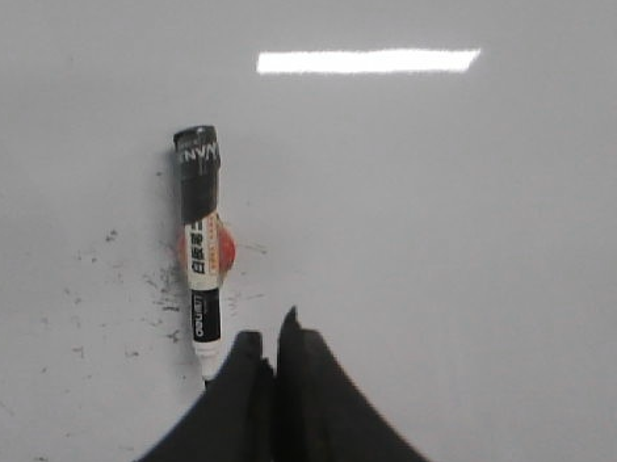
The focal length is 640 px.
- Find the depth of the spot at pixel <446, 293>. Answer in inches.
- Roughly 14.3 inches from the viewpoint.
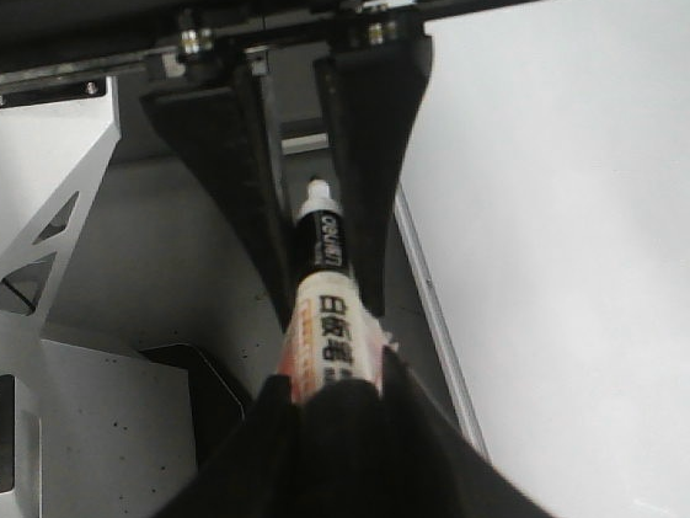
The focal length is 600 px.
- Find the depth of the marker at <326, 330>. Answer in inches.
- Roughly 4.8 inches from the viewpoint.
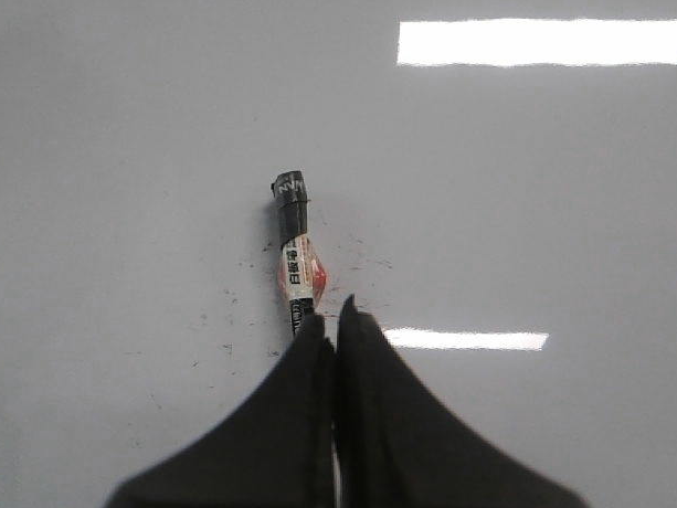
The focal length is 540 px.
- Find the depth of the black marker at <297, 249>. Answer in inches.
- Roughly 12.8 inches from the viewpoint.
